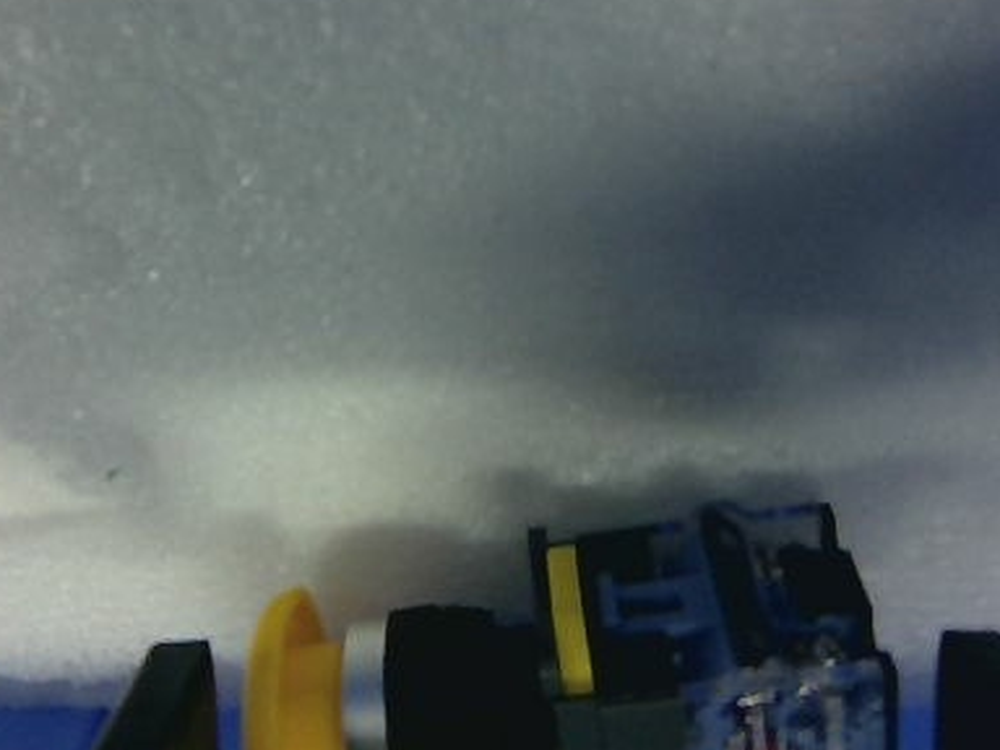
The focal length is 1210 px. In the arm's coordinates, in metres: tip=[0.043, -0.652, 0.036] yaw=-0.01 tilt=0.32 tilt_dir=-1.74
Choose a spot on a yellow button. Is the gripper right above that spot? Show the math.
Yellow button: at (569, 701)
Spot straight below the gripper: (567, 669)
Error right in the image ≈ 0.000 m
Error up in the image ≈ 0.010 m (measured parallel to the ground, though from here the point appears below the landing spot)
Image right, in the arm's axes = (cos(yaw), sin(yaw)) = (cos(-0.01), sin(-0.01)) = (1.000, -0.010)
Image up, in the arm's axes = (-sin(yaw), cos(yaw)) = (0.010, 1.000)
Move = error right · image right + error up · image up = 0.000 · (1.000, -0.010) + 0.010 · (0.010, 1.000) = (0.000, 0.010) m
Goal = tip + move = (0.043, -0.652) + (0.000, 0.010) = (0.043, -0.642) m
Distance to move = √(0.000² + 0.010²) = 0.010 m
Lined up (within 0.02 m)? 0.010 < 0.02, so yes
